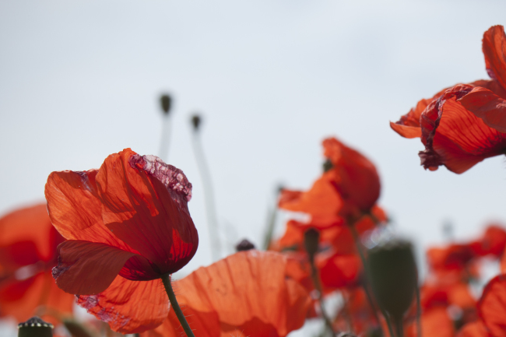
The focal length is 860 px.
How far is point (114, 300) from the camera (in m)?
0.250
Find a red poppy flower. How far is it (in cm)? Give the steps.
Position in the image: (122, 236)
Opposite edges: (122, 152), (124, 331)
Size in the image = sqrt((124 - 122)^2 + (331 - 152)^2) = 179 px
Actual size: about 4.9 cm
Depth = focal length * actual size / size in the image = 860 * 4.9 / 179 = 23.5 cm
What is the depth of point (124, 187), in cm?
23.5
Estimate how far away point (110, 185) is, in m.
0.234
